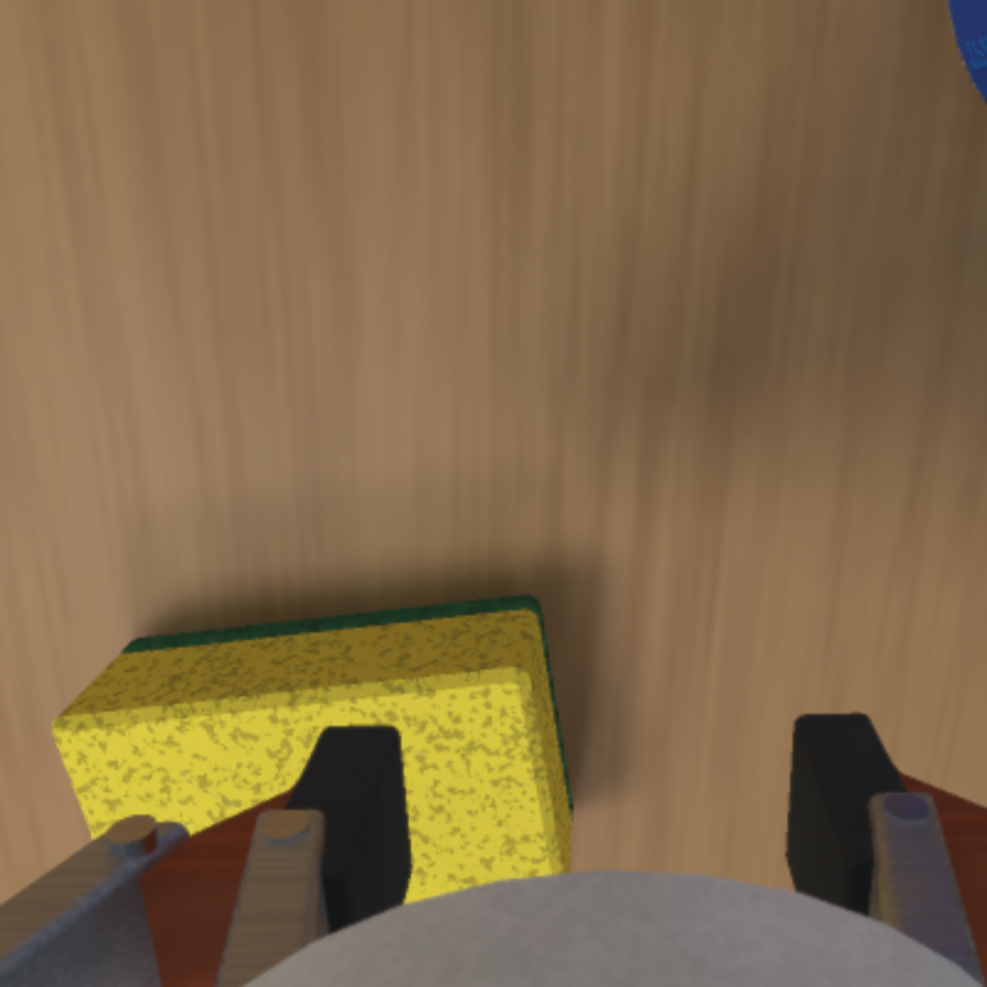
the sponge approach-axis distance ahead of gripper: 59 millimetres
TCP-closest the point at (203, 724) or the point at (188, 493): the point at (203, 724)
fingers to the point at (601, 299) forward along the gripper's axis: 83 millimetres
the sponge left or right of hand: left
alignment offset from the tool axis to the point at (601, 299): right: 2 millimetres / up: 52 millimetres
